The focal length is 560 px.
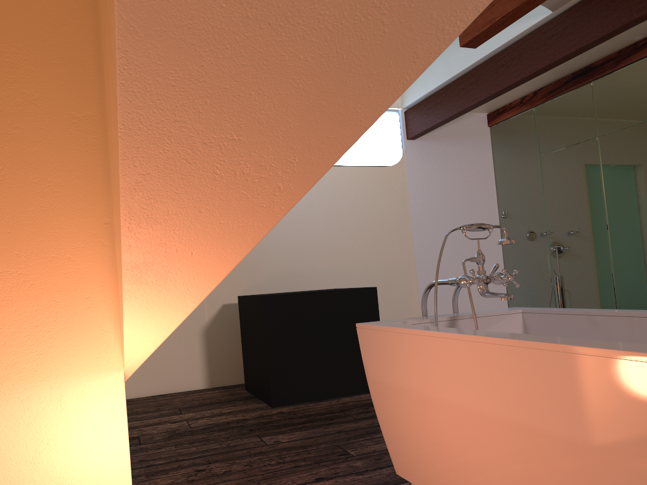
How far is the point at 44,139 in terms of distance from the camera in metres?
1.68

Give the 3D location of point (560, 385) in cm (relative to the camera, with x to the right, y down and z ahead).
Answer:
(53, 27, 125)

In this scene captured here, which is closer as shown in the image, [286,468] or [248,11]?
[248,11]

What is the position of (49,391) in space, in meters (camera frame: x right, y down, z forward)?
(-0.80, 0.37, 1.64)

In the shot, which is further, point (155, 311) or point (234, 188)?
point (155, 311)

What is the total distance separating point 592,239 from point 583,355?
4080mm

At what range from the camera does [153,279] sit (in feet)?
4.29

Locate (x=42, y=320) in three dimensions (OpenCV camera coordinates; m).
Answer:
(-0.82, 0.16, 1.64)

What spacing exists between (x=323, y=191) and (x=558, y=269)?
231 centimetres

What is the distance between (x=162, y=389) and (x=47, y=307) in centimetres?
317

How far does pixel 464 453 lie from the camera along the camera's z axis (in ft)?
5.41

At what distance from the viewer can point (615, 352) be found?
1.11 metres

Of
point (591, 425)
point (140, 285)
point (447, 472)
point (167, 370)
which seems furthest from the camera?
point (167, 370)

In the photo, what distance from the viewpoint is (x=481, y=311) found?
241 centimetres

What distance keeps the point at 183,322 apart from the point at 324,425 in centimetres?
192

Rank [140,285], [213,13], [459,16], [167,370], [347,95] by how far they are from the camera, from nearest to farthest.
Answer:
[213,13]
[459,16]
[347,95]
[140,285]
[167,370]

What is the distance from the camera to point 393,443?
6.86 feet

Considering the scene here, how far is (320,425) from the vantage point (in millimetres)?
3274

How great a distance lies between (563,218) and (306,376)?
2.88 metres

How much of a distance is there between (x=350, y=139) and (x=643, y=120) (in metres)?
4.16

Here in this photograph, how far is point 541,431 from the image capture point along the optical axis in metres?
1.33

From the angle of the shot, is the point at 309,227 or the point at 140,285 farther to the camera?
the point at 309,227

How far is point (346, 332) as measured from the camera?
4.04m
